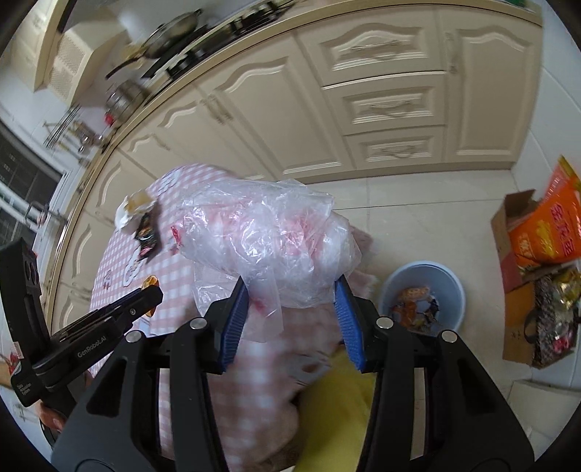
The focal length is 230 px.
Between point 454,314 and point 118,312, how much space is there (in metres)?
0.714

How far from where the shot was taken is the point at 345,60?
1.603ft

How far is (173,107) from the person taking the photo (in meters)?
0.729

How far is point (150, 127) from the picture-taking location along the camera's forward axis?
2.749 ft

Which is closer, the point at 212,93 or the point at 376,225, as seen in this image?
the point at 212,93

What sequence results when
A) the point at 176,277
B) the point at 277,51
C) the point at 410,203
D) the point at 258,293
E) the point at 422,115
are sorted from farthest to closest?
the point at 410,203
the point at 422,115
the point at 277,51
the point at 176,277
the point at 258,293

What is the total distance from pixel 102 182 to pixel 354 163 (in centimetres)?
136.8

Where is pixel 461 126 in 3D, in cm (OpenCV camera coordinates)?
(62.0, -38.8, 56.7)

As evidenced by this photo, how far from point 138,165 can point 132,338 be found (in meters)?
1.495

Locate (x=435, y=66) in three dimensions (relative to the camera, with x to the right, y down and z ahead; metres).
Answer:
(0.424, -0.483, 0.409)

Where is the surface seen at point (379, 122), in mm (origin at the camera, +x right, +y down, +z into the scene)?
(313, -399, 678)

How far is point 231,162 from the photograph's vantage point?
104.3 centimetres

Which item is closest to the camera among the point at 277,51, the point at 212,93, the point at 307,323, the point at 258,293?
the point at 258,293

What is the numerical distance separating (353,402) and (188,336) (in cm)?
33.6

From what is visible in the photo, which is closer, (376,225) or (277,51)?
(277,51)

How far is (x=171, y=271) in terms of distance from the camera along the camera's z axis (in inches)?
10.43

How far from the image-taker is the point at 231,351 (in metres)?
0.079

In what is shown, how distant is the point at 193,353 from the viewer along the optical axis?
63 millimetres

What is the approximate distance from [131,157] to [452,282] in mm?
1643

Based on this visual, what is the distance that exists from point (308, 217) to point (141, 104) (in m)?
1.714

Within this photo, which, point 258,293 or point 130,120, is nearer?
point 258,293

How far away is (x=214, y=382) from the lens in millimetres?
172

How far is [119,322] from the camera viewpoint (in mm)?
115
